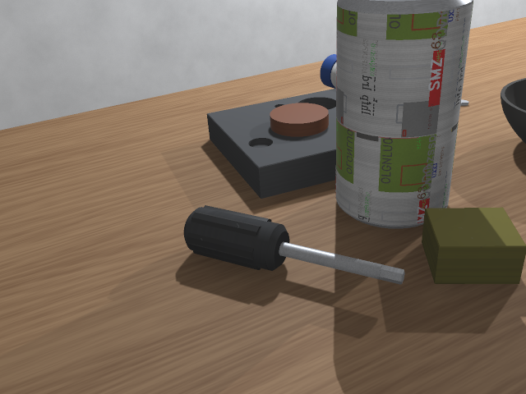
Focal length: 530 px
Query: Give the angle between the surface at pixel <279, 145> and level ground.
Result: 0 deg
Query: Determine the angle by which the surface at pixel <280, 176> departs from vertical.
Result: 0 deg
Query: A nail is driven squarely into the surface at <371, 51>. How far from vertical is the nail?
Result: 90 deg
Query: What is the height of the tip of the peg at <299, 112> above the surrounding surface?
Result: 10 millimeters
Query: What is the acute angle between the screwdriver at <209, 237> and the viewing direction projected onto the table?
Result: 61 deg
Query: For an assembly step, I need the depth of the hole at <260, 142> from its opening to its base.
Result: 4 millimeters
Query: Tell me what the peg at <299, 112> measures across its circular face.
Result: 42 millimeters
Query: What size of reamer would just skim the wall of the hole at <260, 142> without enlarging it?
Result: 17 millimeters
